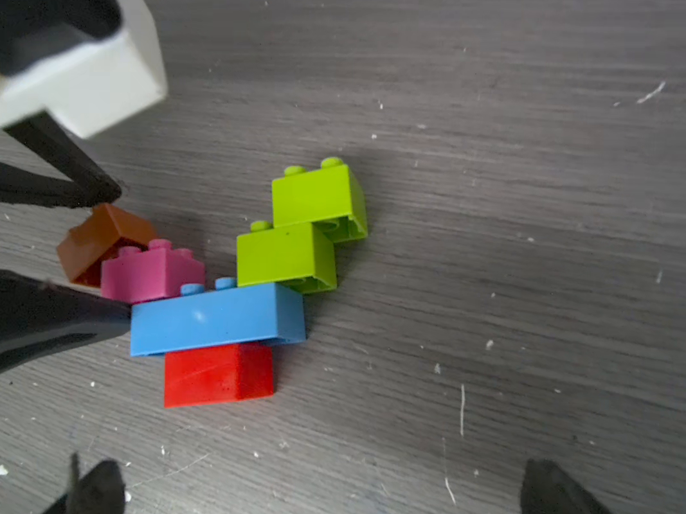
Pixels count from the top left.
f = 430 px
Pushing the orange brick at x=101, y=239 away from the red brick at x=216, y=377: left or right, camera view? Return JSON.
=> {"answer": "left"}
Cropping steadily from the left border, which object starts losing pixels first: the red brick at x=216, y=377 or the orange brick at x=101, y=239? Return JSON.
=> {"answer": "the orange brick"}
